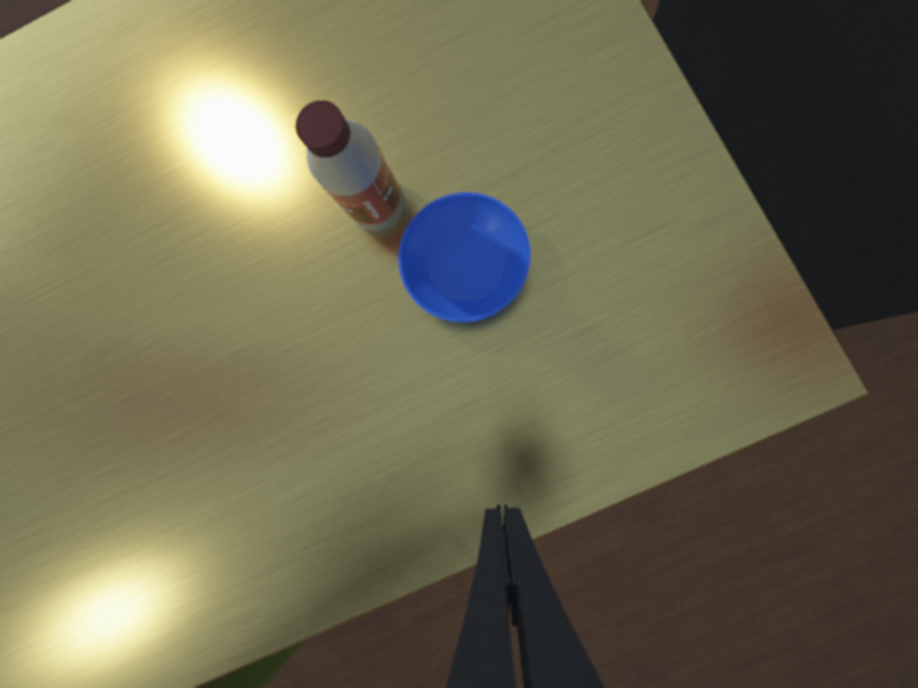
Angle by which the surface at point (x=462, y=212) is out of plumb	47 deg
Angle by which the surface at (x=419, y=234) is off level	47 deg
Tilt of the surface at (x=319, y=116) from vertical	90 deg
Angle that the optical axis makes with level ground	81 deg
